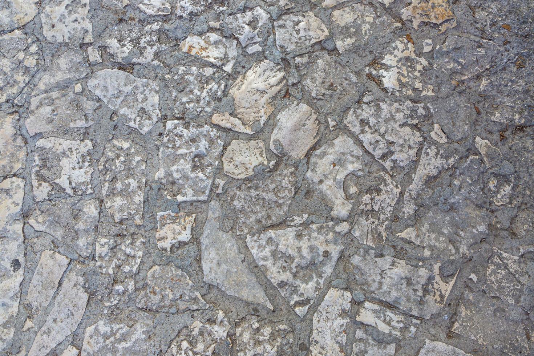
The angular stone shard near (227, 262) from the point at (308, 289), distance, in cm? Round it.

about 19 centimetres

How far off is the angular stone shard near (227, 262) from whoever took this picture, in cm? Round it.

about 110 centimetres

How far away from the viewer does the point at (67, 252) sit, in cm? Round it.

about 111 centimetres

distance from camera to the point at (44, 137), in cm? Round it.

about 113 centimetres

